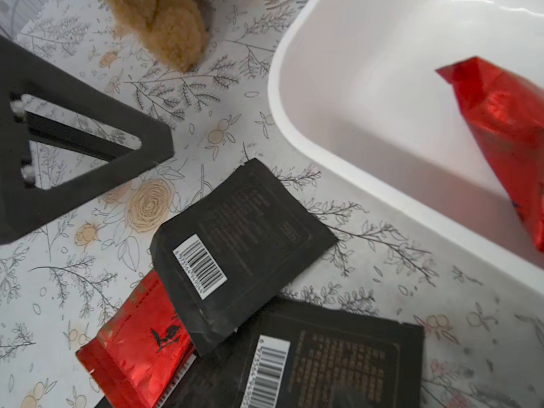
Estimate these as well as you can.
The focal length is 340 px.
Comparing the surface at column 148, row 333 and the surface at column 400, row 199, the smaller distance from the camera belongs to the surface at column 400, row 199.
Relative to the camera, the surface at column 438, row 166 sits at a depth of 0.178 meters.
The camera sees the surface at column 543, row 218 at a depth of 0.109 meters.
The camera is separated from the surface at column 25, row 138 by 0.122 meters.
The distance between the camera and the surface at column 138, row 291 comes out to 0.193 meters.
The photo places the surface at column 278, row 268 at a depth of 0.181 meters.
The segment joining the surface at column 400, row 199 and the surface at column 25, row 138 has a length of 0.133 meters.
